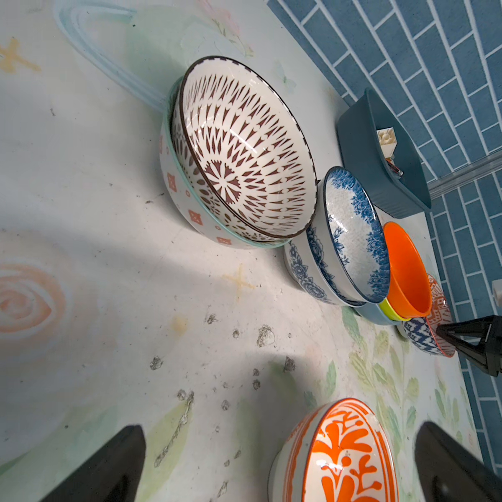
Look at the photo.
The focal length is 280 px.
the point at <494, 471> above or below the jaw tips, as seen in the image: below
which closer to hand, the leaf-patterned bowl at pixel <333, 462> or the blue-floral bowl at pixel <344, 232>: leaf-patterned bowl
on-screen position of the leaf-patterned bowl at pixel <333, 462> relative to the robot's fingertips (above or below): below
